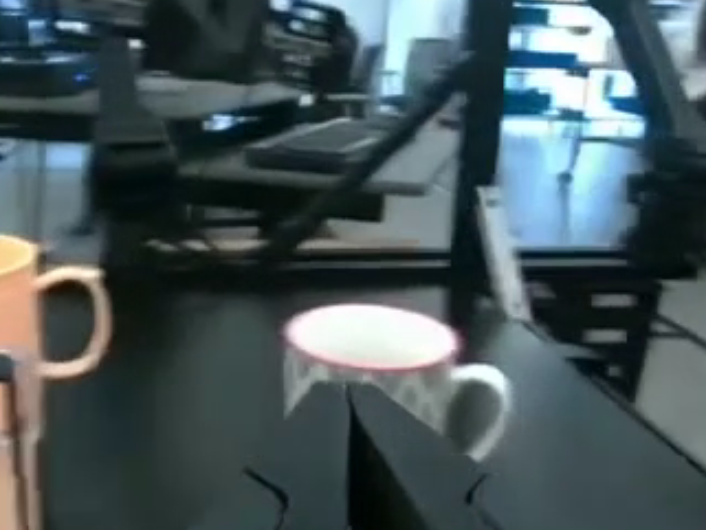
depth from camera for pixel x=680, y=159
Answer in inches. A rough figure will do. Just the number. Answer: 33
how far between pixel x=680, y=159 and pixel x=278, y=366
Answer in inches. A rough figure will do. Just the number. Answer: 21
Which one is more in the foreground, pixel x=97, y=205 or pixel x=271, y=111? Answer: pixel x=97, y=205
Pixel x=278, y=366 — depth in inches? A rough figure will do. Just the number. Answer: 22
